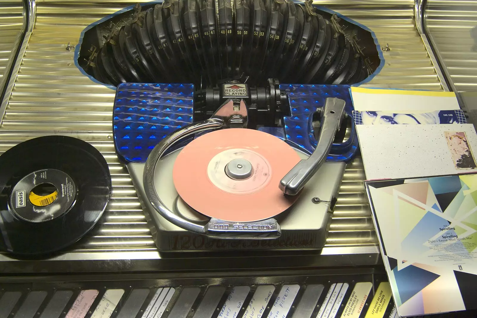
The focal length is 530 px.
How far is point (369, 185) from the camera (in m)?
0.775
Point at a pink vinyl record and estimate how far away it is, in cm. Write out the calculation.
Location: (228, 190)
Opposite edges: (172, 174), (297, 163)
Apparent size = √((297 − 172)² + (174 − 163)²) = 125 px
Real size ≈ 17.3 cm
Depth = focal length × real size ÷ apparent size = 530 × 17.3 ÷ 125 = 73.4 cm
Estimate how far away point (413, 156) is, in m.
0.802
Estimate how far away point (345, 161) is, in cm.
79.4
